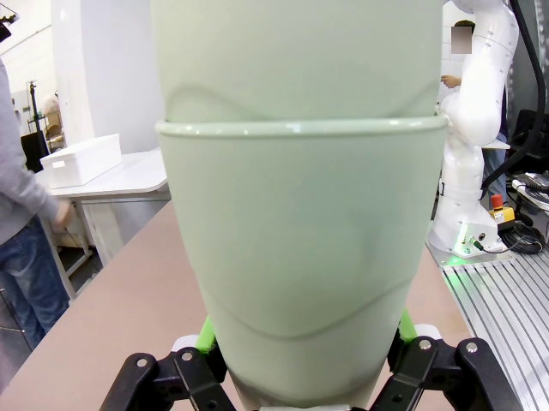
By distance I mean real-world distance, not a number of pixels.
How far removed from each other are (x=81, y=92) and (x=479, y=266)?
6.847 feet

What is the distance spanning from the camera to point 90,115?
160.3cm

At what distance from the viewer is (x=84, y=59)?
1467 mm

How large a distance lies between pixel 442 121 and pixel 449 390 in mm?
88

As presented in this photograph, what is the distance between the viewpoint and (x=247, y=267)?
71mm

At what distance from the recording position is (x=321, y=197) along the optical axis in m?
0.060

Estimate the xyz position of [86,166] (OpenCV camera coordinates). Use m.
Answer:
(-0.792, -0.187, 1.132)

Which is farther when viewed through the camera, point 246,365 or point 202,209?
point 246,365

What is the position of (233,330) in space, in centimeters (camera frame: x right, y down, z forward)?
(-1.2, 3.5, 8.6)

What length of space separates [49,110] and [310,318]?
9.547ft

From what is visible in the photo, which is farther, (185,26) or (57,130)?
(57,130)

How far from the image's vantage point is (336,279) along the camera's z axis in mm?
70

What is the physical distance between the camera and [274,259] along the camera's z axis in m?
0.068

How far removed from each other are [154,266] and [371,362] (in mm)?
511

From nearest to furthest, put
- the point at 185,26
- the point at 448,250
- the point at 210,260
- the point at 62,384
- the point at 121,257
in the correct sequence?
the point at 185,26 < the point at 210,260 < the point at 62,384 < the point at 121,257 < the point at 448,250

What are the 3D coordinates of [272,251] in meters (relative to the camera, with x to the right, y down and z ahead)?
(-0.001, 0.009, 0.067)

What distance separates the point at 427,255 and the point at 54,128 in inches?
108.80

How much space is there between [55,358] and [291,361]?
422mm

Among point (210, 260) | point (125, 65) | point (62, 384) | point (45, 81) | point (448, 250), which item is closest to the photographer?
point (210, 260)

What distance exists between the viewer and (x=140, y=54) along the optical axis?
209.3 centimetres

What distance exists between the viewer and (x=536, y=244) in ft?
2.183

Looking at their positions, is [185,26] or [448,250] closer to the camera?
[185,26]

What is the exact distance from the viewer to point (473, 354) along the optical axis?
3.05 inches
